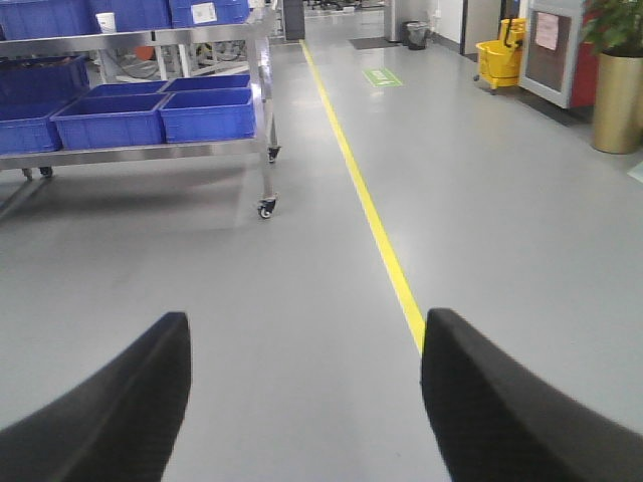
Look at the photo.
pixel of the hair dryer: no hair dryer visible
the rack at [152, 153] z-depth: 7.2 ft
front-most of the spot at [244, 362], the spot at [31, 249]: the spot at [244, 362]
